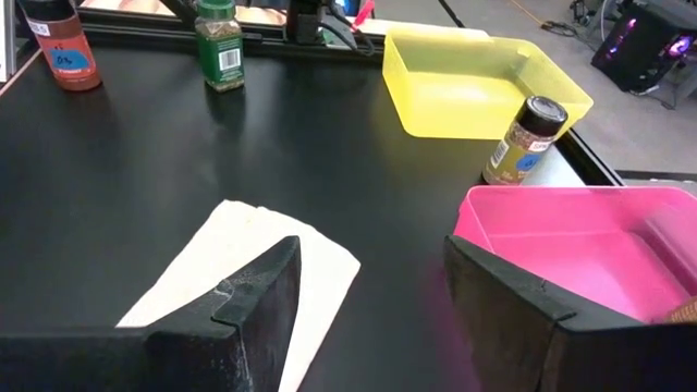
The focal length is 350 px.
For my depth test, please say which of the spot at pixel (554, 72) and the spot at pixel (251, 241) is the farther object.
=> spot at pixel (554, 72)
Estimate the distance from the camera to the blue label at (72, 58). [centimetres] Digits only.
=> 39.7
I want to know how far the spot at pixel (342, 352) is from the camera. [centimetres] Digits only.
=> 26.8
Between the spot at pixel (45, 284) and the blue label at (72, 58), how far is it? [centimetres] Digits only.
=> 27.2
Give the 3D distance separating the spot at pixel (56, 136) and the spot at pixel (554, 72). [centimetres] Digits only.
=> 64.4
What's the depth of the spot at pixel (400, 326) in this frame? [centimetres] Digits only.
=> 28.9
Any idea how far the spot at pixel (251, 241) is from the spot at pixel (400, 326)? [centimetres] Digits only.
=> 14.5
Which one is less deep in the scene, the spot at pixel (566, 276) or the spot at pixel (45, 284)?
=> spot at pixel (45, 284)
